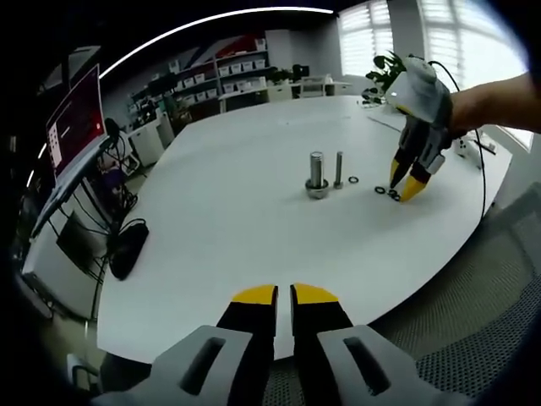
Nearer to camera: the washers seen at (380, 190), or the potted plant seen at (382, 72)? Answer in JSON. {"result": "washers"}
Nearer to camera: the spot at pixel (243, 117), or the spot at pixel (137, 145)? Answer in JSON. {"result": "spot at pixel (243, 117)"}
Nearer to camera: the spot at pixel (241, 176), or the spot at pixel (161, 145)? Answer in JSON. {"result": "spot at pixel (241, 176)"}
